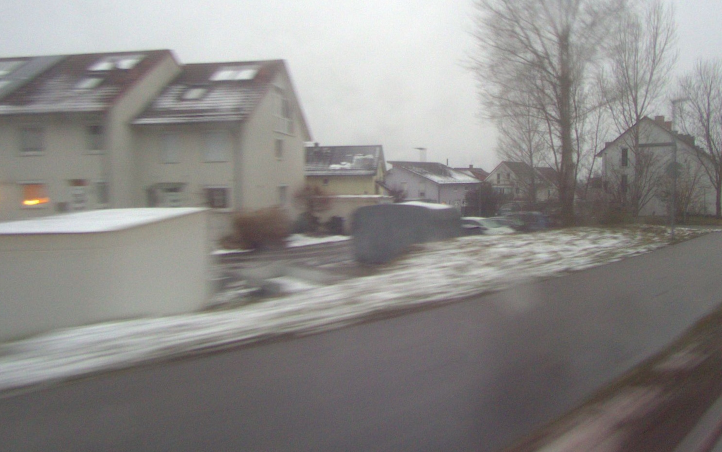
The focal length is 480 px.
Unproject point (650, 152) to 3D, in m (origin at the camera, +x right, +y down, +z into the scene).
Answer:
(29.69, -7.24, 48.11)

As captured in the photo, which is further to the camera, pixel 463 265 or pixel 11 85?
pixel 11 85

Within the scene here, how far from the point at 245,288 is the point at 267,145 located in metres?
15.7

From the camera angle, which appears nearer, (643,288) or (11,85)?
(643,288)

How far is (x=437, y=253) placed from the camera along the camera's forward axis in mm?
10048

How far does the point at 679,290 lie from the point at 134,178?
25.3 metres

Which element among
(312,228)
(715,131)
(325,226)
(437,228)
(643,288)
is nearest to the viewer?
(643,288)

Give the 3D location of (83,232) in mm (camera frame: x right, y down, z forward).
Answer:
(-4184, 90, 7432)

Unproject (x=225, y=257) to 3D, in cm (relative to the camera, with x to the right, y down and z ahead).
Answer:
(-581, 129, 2102)

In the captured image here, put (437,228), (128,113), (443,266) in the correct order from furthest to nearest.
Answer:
1. (128,113)
2. (437,228)
3. (443,266)

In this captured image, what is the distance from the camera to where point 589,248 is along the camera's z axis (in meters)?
13.9

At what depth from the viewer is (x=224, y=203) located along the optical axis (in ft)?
83.8

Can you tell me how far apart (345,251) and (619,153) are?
41302 millimetres

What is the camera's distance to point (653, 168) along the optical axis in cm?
4806

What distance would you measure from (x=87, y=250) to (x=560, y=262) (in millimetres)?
8783

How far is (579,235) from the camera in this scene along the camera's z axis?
16.1 m

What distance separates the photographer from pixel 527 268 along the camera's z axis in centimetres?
930

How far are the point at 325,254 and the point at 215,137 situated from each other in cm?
922

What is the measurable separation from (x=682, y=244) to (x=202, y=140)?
863 inches

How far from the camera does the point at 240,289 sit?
14.8 metres

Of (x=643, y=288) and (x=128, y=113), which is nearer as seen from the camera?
(x=643, y=288)

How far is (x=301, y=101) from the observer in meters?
33.2

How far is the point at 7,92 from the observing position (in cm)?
2598
